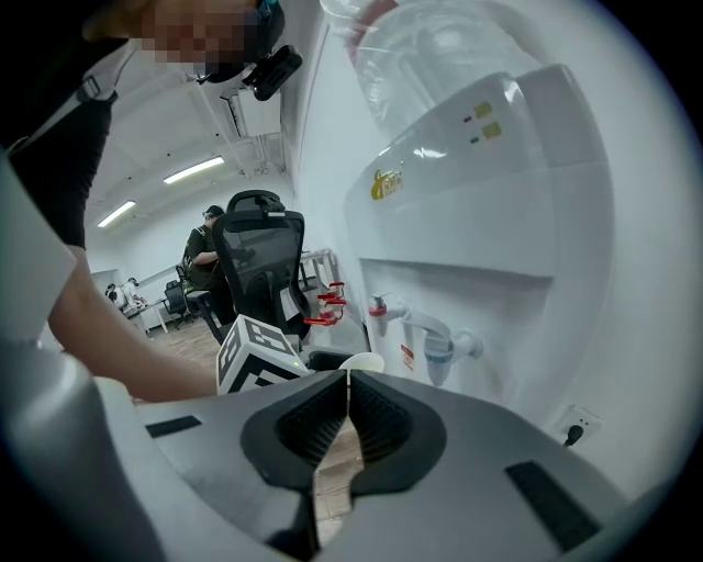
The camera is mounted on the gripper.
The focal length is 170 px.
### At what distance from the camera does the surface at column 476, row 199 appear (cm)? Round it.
7 centimeters

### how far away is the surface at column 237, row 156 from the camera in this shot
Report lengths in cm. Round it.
212 centimeters

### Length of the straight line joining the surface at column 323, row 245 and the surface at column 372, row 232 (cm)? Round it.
168 centimeters

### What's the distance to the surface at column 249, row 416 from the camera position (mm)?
49 millimeters

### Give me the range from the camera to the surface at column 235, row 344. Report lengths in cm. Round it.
13 centimeters

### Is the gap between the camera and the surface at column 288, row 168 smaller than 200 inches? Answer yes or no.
yes

